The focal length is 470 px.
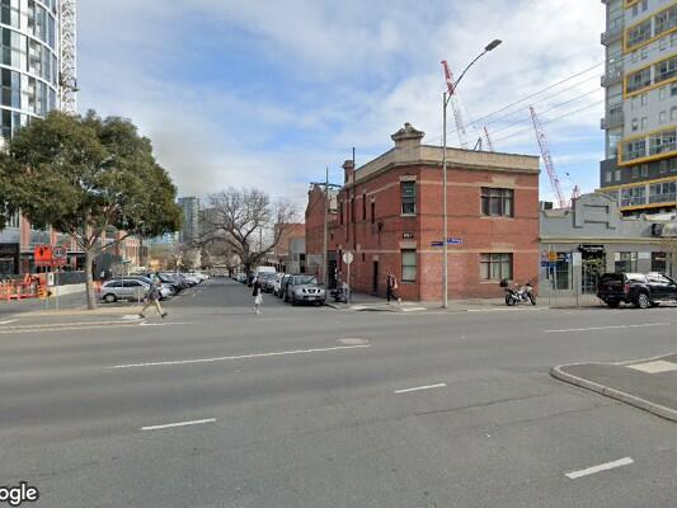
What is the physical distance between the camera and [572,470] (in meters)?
4.57

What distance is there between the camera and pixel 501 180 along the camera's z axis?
27.8m

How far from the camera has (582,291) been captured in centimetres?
2996

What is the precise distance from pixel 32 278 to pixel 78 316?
18861mm

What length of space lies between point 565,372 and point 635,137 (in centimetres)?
6679

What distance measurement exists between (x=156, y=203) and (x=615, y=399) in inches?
868

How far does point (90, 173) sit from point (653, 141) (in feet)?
213

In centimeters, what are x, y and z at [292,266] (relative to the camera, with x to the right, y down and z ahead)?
(-629, 169, 6649)

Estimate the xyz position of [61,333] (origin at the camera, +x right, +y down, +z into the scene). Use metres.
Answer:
(-8.66, 2.49, 15.35)

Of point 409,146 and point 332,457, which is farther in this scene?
point 409,146

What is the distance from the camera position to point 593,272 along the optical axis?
29.7m

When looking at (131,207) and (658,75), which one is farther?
(658,75)

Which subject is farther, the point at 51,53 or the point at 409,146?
the point at 51,53

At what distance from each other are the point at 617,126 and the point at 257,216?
5435 cm

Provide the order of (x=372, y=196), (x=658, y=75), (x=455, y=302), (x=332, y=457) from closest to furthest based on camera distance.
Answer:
(x=332, y=457)
(x=455, y=302)
(x=372, y=196)
(x=658, y=75)

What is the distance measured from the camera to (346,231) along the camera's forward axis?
3771 centimetres

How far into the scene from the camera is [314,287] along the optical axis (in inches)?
1048

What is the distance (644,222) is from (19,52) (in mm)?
69272

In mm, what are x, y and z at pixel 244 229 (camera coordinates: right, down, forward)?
(-13634, -3627, 69933)

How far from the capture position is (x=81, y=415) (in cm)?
663

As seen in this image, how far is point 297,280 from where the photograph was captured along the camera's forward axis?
28851mm

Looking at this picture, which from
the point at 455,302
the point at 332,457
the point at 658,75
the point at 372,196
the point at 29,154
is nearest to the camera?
the point at 332,457

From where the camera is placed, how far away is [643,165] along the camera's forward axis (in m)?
61.2
